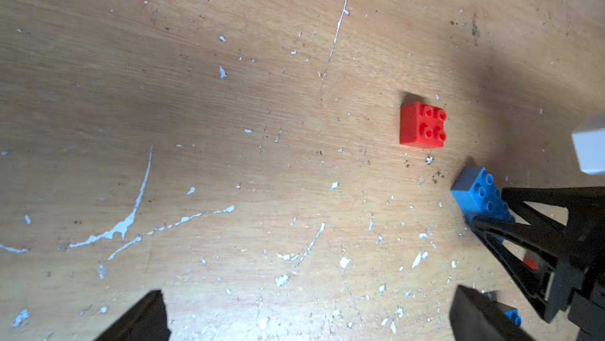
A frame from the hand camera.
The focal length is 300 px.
How far do the fingertips need to slide left or right to match up with the red toy brick in millimetres?
Answer:
99 millimeters right
How far must I push the gripper forward so the fingertips line up with the red toy brick in millimetres?
Answer:
approx. 165 millimeters
